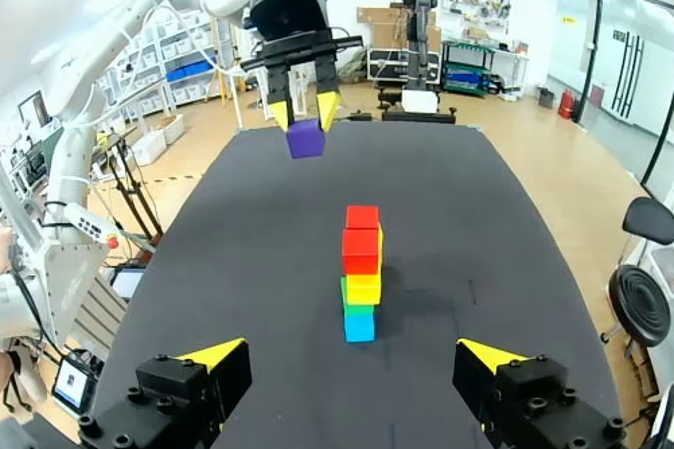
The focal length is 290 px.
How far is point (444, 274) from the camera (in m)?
0.363
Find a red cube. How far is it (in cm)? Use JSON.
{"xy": [361, 243], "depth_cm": 24.2}
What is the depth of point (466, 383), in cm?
8.8
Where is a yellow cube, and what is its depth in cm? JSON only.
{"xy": [361, 287], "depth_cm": 25.4}
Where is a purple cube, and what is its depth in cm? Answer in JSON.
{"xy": [304, 133], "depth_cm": 25.0}
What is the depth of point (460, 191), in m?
0.493
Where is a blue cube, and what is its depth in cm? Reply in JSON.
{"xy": [358, 324], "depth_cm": 28.9}
